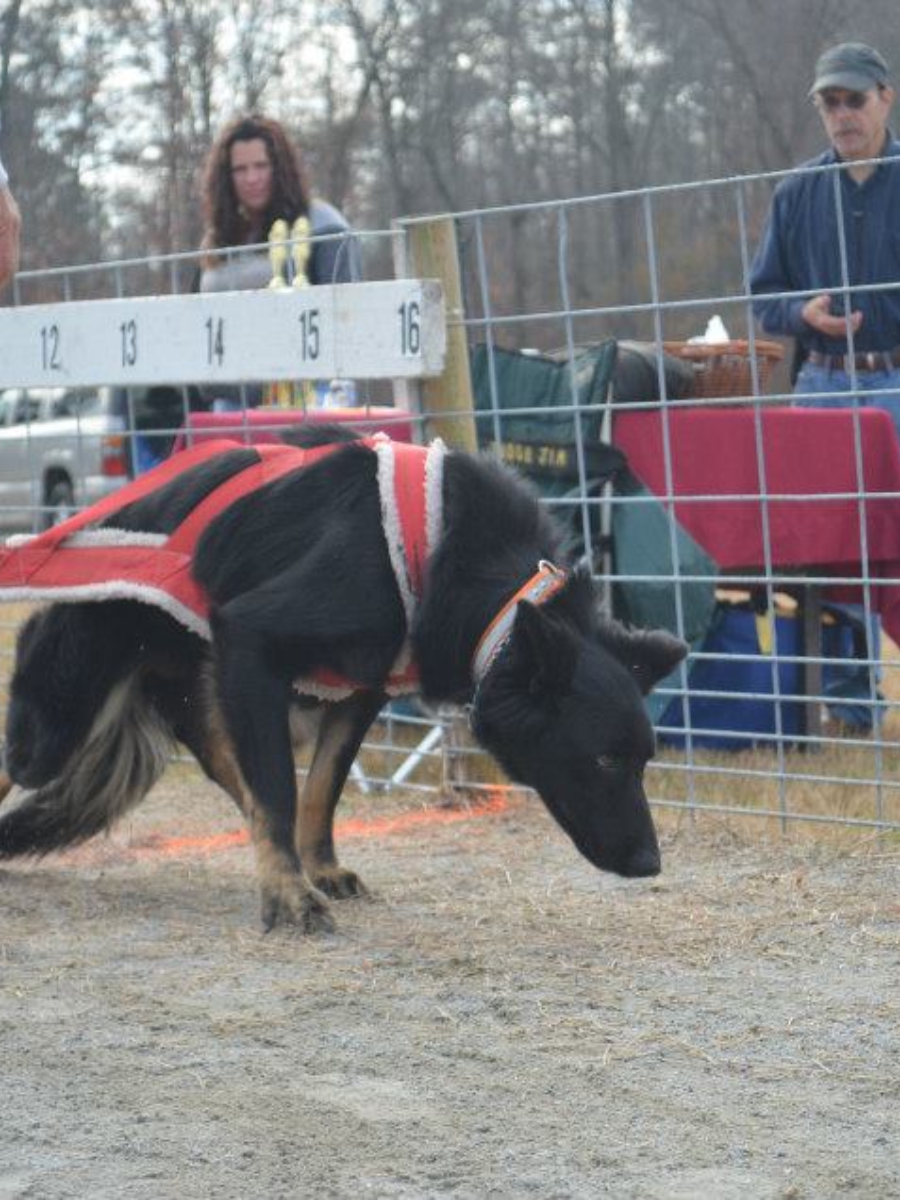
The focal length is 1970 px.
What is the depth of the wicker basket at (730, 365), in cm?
598.4
